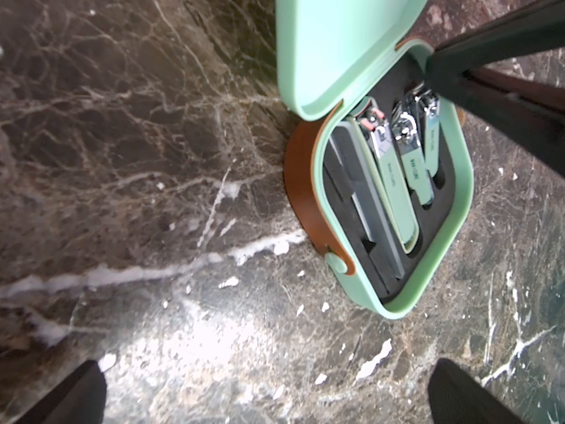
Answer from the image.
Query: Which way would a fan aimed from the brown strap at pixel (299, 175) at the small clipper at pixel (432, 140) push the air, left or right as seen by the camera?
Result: Right
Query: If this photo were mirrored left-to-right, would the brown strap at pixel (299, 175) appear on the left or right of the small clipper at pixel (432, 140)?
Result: Right
